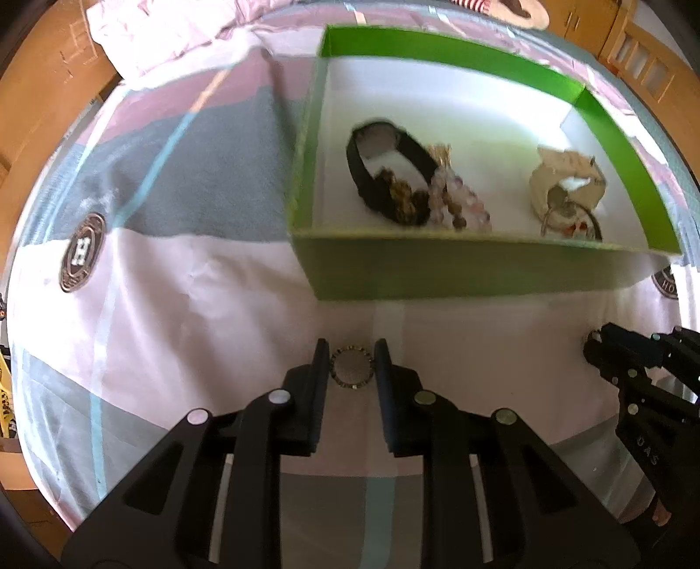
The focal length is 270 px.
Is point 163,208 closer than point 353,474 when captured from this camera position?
No

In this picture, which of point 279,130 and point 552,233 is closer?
point 552,233

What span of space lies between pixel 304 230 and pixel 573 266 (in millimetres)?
124

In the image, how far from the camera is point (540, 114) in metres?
0.199

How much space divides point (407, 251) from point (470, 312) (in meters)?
0.079

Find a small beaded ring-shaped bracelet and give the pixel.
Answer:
(337, 378)

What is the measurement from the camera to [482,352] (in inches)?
5.23

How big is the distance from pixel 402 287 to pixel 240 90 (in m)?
0.268

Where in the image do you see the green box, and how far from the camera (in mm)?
[437, 266], 99 mm

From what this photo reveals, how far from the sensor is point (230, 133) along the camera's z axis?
193 millimetres

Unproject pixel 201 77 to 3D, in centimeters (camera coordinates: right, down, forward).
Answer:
(-20.2, -27.3, 24.6)

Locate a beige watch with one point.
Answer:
(565, 179)

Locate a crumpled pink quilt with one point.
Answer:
(175, 30)

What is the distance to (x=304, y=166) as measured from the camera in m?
0.091

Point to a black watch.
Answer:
[372, 188]

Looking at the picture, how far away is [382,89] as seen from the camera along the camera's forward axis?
20.7 centimetres

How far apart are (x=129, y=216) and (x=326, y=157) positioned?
0.555ft

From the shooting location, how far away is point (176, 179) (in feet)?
0.580

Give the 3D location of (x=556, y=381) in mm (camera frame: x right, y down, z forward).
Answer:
(131, 65, 124)

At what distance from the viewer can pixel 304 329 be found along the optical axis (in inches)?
5.41

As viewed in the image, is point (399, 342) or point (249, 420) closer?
point (249, 420)

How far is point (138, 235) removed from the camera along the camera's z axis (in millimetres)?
156
